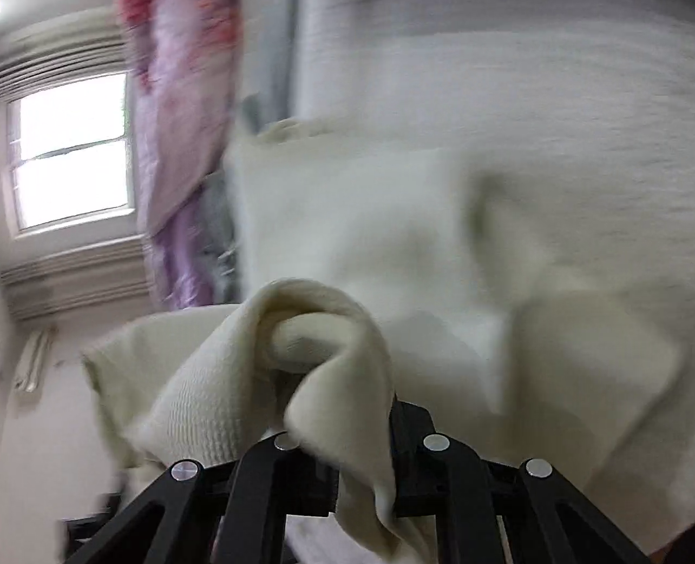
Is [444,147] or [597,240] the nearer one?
[597,240]

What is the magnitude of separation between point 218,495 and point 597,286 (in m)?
0.142

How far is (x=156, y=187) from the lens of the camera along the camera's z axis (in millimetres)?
686

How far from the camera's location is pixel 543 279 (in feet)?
0.401

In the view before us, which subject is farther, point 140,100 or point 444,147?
point 140,100

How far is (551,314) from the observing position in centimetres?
12.0

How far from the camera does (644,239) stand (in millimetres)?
83

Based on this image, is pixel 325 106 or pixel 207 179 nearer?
pixel 325 106

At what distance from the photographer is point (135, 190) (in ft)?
8.639

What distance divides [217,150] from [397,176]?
514 mm

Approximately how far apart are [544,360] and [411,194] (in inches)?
4.26

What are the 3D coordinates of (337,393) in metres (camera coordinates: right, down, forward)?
(-0.003, 0.029, 0.083)

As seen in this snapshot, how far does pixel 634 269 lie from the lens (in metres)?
0.088

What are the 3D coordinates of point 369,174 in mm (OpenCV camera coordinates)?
(14, -68, 203)

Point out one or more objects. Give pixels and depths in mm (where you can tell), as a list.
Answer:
- window (70, 154)
- cream garment (324, 344): 99 mm

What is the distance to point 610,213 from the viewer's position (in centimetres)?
9.3

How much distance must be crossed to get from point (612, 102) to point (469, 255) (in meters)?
0.097

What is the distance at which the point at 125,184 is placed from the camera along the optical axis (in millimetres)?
2560
